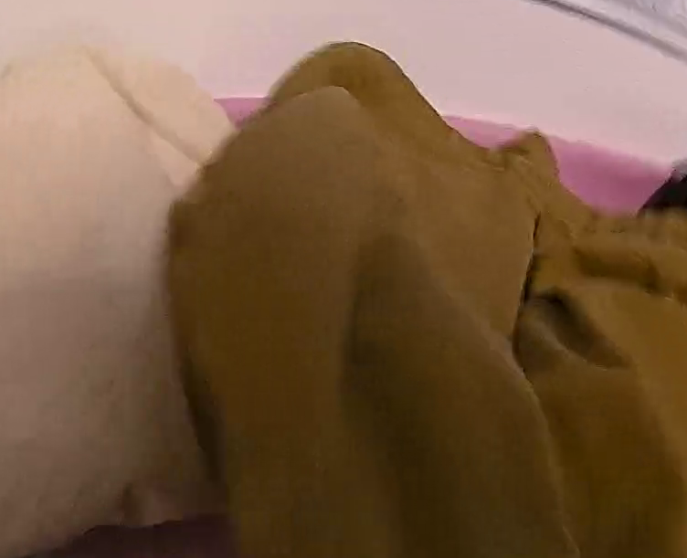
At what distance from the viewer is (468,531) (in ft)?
0.256

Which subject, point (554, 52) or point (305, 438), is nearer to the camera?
point (305, 438)

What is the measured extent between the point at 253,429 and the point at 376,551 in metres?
0.028

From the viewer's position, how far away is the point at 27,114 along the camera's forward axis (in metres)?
0.171

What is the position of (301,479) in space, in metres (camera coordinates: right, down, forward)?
(-0.007, 0.030, 0.083)

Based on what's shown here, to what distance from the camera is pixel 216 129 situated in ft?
0.782

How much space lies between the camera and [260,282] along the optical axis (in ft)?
0.326

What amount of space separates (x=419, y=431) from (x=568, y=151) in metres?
0.345

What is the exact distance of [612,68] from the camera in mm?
358

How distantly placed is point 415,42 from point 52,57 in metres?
0.204

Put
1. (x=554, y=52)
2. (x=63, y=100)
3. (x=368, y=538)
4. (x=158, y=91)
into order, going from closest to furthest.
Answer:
(x=368, y=538)
(x=63, y=100)
(x=158, y=91)
(x=554, y=52)

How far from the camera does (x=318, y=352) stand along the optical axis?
0.092m

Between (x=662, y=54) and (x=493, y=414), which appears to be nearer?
(x=493, y=414)

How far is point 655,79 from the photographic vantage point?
36.7cm

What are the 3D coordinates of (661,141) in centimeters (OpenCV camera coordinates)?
(24.6, -12.8, 39.9)

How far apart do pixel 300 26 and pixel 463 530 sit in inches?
11.83

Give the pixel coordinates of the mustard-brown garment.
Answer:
[538, 404]

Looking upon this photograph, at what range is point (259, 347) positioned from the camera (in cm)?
9.5
